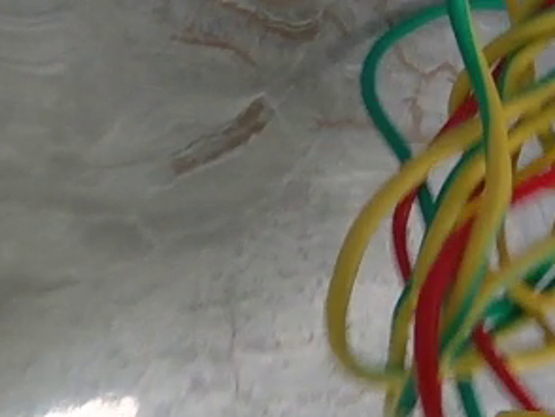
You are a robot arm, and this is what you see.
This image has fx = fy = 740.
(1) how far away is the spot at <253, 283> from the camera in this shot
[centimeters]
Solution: I'd say 14.2cm.
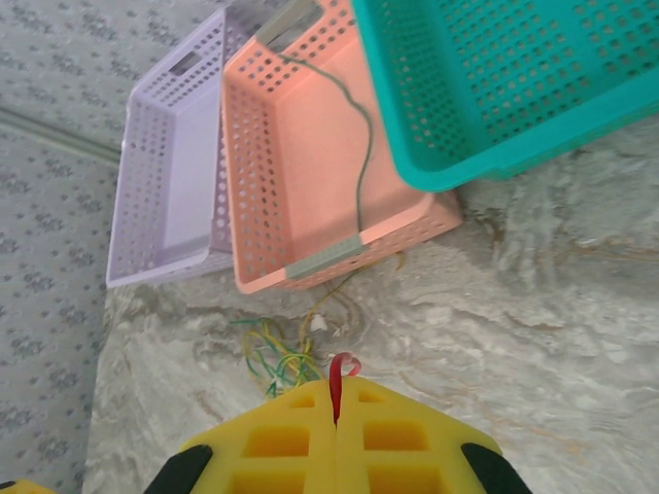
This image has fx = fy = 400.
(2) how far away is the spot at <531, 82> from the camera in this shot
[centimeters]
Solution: I'd say 32.6cm.
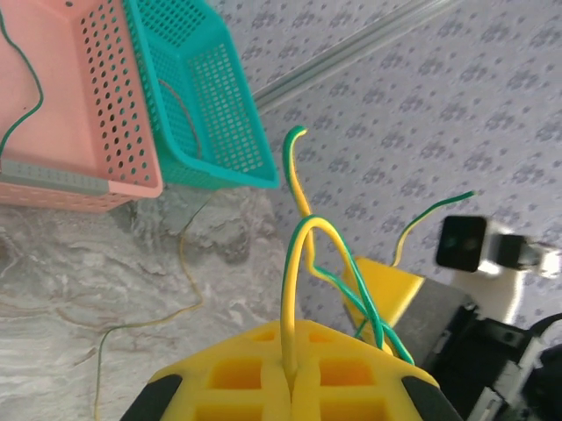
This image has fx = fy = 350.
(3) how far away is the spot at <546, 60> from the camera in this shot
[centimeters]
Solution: I'd say 64.1cm.
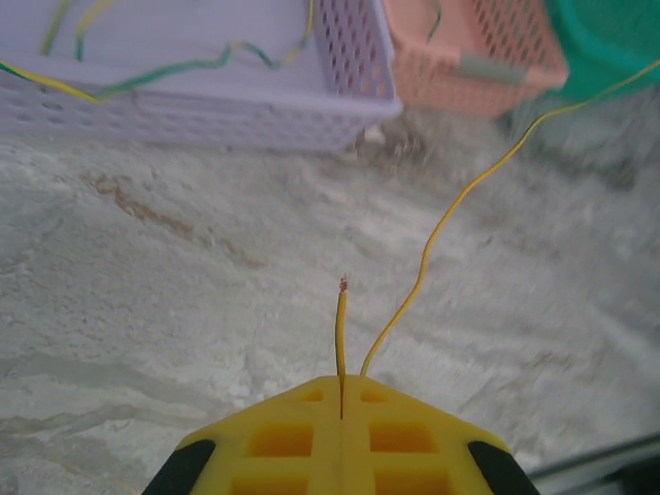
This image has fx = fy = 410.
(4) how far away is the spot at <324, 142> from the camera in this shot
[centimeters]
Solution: I'd say 30.3cm.
